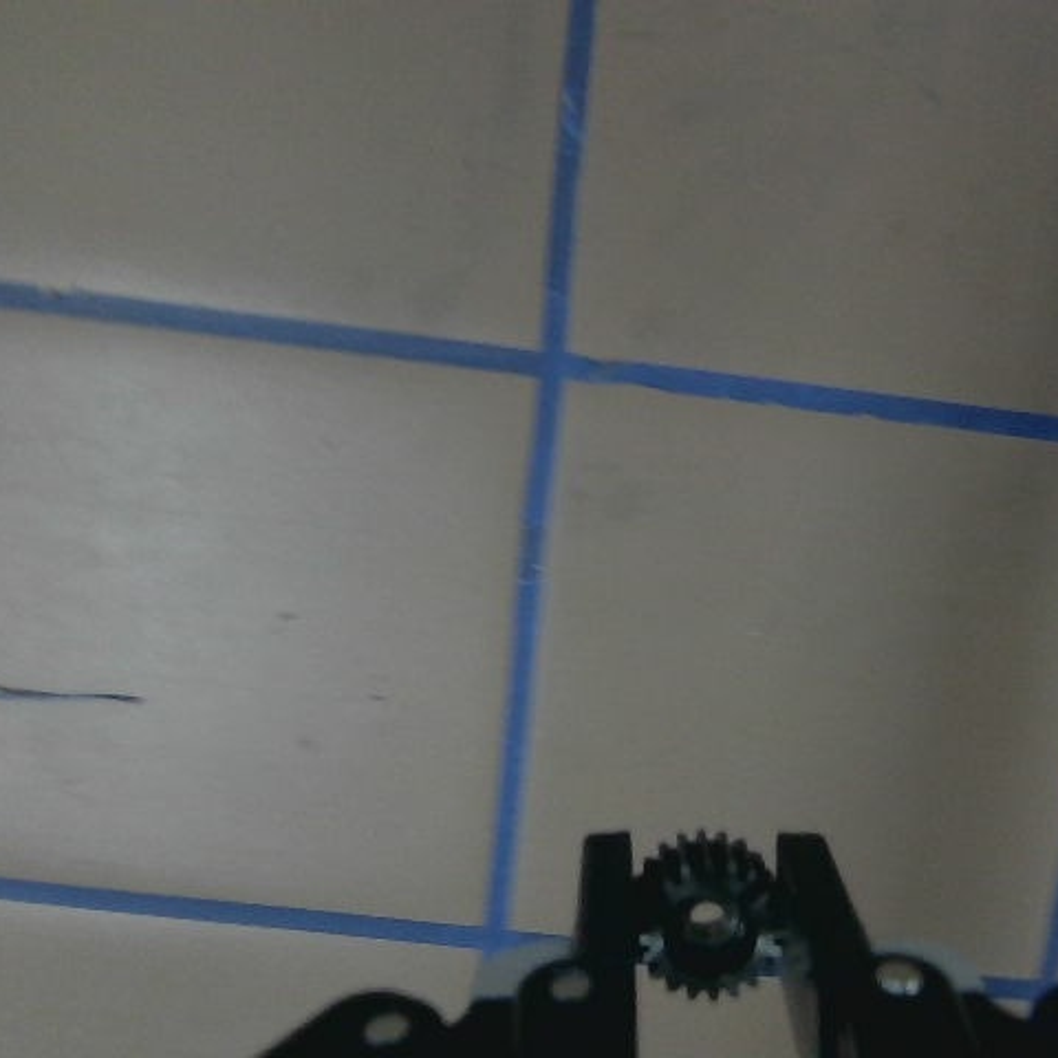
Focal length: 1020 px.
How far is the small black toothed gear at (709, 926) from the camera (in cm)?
15.6
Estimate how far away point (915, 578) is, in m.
0.409
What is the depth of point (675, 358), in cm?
39.1
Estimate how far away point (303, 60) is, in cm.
36.8
